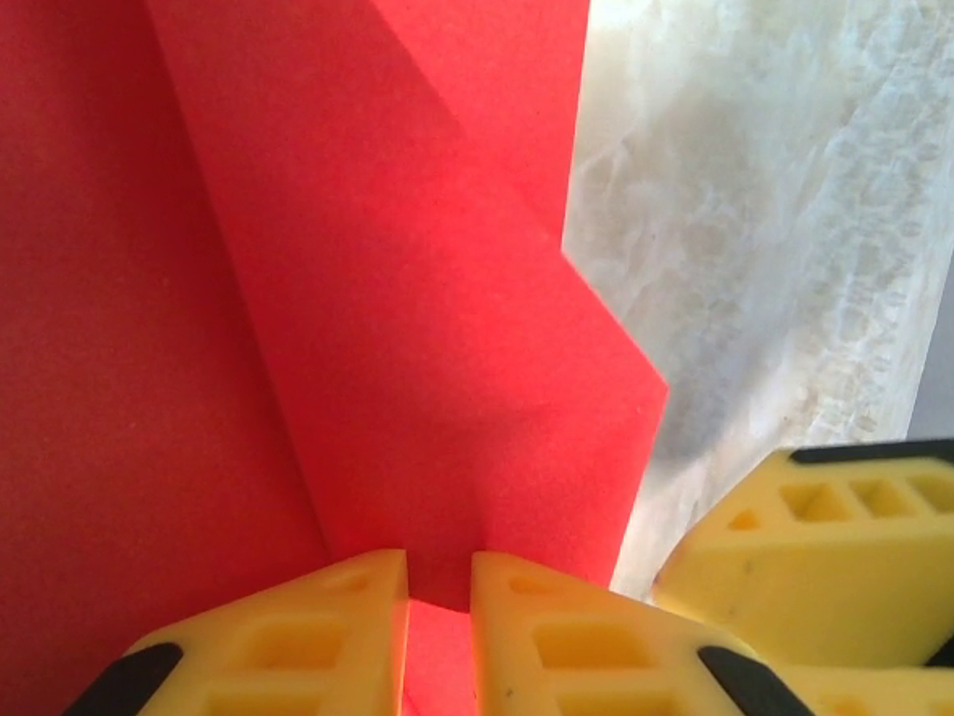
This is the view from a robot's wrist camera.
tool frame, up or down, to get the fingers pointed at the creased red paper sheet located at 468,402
up
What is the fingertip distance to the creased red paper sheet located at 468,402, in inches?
approx. 1.1 inches
